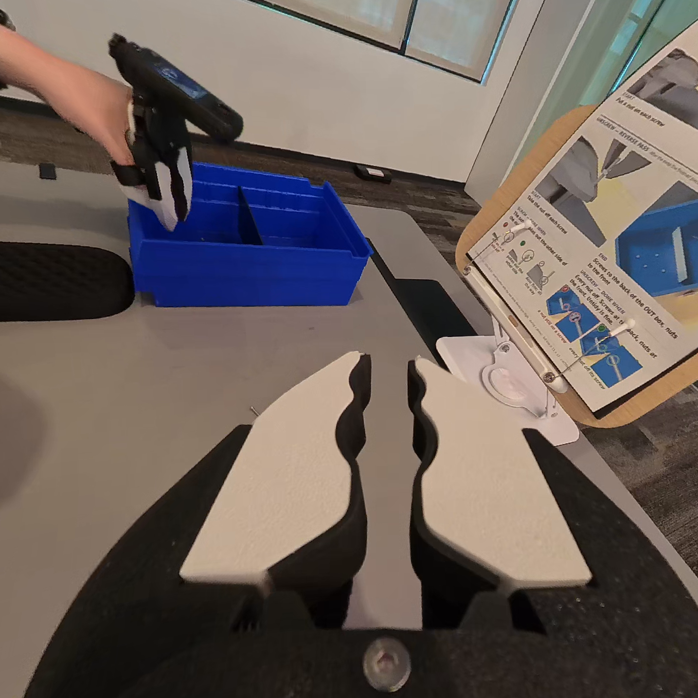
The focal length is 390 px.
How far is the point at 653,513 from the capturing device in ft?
4.516

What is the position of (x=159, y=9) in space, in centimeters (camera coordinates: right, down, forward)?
(-95.0, -172.2, 236.0)

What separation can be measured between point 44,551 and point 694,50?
74.5 centimetres

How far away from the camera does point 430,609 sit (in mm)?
330

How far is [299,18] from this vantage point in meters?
2.600

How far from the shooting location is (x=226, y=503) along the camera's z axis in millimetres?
73

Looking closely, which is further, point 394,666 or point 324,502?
point 324,502

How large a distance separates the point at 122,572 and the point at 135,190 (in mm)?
563

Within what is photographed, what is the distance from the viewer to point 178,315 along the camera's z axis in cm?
53.8

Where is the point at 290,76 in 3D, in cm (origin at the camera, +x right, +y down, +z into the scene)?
(-33.7, -168.2, 273.0)

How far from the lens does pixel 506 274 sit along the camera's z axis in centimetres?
48.8

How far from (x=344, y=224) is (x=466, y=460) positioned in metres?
0.615

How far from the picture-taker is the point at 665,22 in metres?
3.356

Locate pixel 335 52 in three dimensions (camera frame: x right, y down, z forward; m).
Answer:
(-0.056, -1.841, 2.728)

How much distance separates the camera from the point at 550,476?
74 mm

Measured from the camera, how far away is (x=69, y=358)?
1.481 feet

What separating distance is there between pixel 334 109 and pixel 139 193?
2.807 meters

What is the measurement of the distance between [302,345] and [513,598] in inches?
19.97

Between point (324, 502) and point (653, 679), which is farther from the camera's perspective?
point (324, 502)

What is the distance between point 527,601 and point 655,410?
97.56 inches
